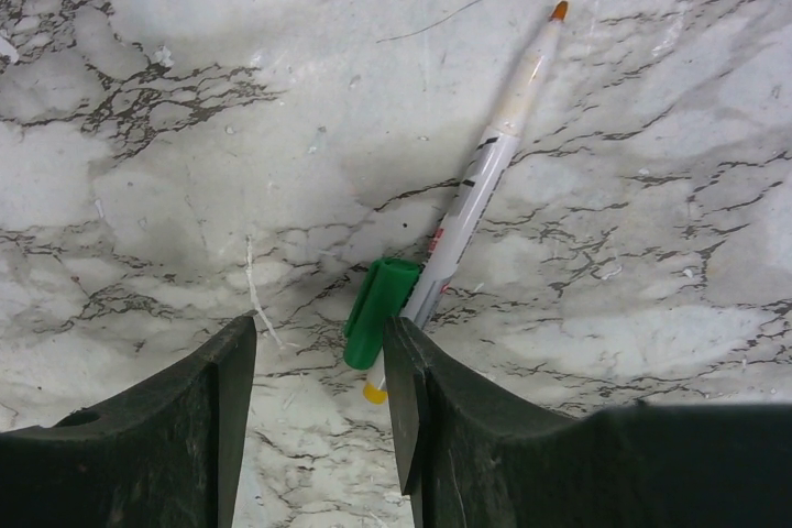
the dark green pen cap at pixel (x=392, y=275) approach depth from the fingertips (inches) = 0.5
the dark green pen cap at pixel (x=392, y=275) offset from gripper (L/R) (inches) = right: 0.9
